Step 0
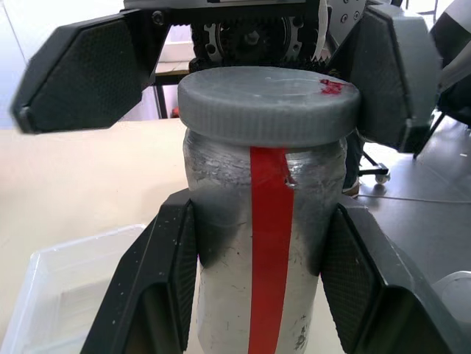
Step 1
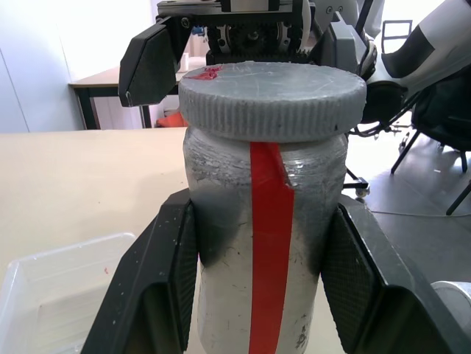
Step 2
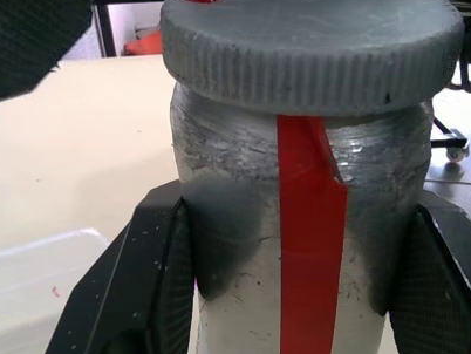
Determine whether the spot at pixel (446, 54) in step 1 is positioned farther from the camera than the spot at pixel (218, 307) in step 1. yes
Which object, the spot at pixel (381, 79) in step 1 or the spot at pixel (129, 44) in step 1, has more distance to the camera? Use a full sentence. Between the spot at pixel (381, 79) in step 1 and the spot at pixel (129, 44) in step 1, the greater distance from the camera belongs to the spot at pixel (381, 79) in step 1.
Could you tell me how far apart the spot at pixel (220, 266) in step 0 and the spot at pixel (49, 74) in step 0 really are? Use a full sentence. The spot at pixel (220, 266) in step 0 and the spot at pixel (49, 74) in step 0 are 63mm apart.
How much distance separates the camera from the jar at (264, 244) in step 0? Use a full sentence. The jar at (264, 244) in step 0 has a depth from the camera of 73mm.
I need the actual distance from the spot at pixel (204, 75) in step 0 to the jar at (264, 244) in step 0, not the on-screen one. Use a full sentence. Between the spot at pixel (204, 75) in step 0 and the jar at (264, 244) in step 0, the distance is 49mm.
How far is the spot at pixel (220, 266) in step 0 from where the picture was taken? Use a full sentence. The spot at pixel (220, 266) in step 0 sits 82mm from the camera.
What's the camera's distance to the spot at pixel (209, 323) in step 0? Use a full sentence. Seen from the camera, the spot at pixel (209, 323) in step 0 lies at a depth of 95mm.
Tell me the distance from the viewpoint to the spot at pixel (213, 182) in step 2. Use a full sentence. In camera coordinates, the spot at pixel (213, 182) in step 2 has a depth of 71mm.
